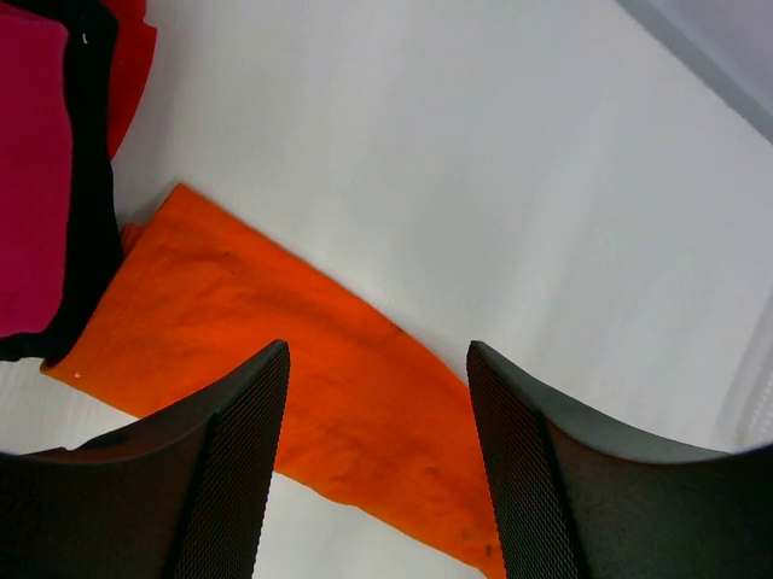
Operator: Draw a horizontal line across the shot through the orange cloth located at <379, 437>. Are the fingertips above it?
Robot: Yes.
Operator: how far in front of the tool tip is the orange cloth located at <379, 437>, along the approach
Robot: Around 72 mm.
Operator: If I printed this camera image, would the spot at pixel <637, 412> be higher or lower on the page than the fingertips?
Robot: Lower.
